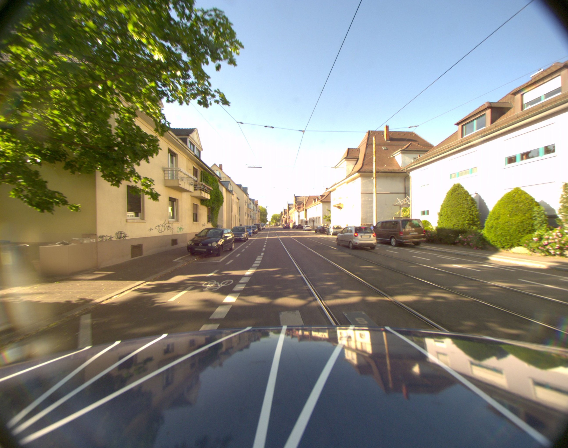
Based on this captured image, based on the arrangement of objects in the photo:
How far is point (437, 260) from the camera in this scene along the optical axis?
923 cm

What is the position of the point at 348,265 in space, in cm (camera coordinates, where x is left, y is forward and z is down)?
(-251, 795, 155)

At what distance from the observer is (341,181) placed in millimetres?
32301

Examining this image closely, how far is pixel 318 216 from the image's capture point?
5234 cm

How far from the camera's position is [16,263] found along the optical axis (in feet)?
20.9

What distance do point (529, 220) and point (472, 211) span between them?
3.13m

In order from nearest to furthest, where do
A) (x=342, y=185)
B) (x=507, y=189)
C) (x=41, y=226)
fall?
(x=41, y=226), (x=507, y=189), (x=342, y=185)

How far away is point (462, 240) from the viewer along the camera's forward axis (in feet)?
40.7

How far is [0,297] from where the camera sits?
4821mm

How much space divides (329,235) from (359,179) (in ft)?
29.2

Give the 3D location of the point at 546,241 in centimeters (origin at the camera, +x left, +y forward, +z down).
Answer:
(-1139, 869, 65)

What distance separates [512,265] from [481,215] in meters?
7.11

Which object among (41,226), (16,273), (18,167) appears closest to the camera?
(18,167)

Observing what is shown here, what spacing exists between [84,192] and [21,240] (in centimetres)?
268

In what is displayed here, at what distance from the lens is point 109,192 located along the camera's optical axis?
7.78 m

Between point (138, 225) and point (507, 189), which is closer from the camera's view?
point (138, 225)

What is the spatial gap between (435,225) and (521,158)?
257 inches

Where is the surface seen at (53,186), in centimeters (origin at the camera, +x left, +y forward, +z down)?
(810, 698, -140)

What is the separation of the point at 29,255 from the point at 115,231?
7.54 feet

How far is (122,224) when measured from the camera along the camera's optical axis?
27.8 feet

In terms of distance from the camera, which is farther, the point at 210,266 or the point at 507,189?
the point at 507,189

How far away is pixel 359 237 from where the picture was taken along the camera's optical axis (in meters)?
10.8

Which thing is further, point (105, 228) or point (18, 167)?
point (105, 228)
